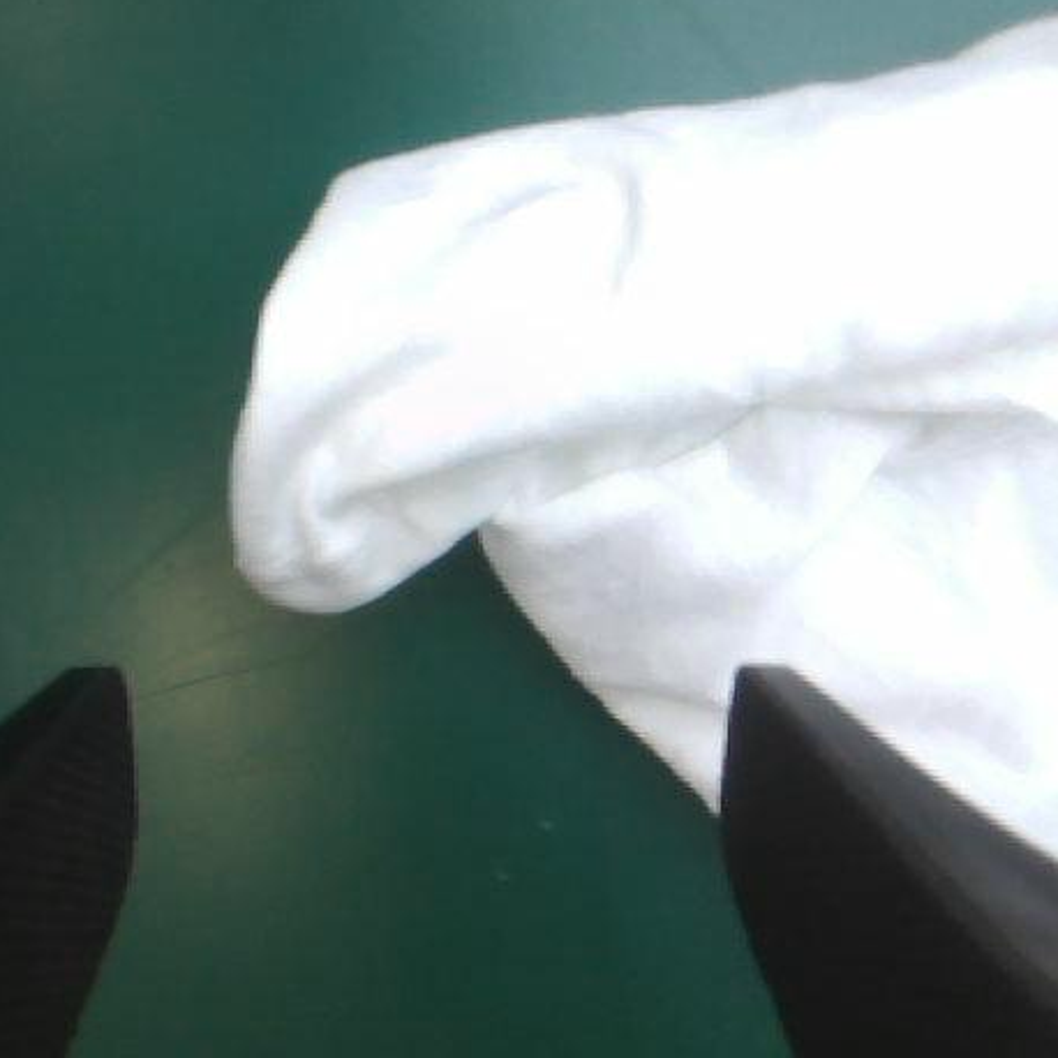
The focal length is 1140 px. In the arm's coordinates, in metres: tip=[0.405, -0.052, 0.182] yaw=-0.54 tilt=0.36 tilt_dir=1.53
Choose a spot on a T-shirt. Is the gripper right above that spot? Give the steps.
T-shirt: pixel (805, 412)
Going straight down, the gripper lands at: (512, 605)
Gap right in the image ≈ 0.047 m
Gap up in the image ≈ 0.032 m
Image right, in the arm's axes = (cos(yaw), sin(yaw)) = (cos(-0.54), sin(-0.54)) = (0.858, -0.514)
Image up, in the arm's axes = (-sin(yaw), cos(yaw)) = (0.514, 0.858)
Move = gap right × image right + gap up × image up = 0.047 × (0.858, -0.514) + 0.032 × (0.514, 0.858) = (0.057, 0.003) m
New position = tip + move = (0.405, -0.052) + (0.057, 0.003) = (0.462, -0.049) m
Distance to move = √(0.057² + 0.003²) = 0.057 m
Lined up (within 0.02 m)? 0.057 ≥ 0.02, so no
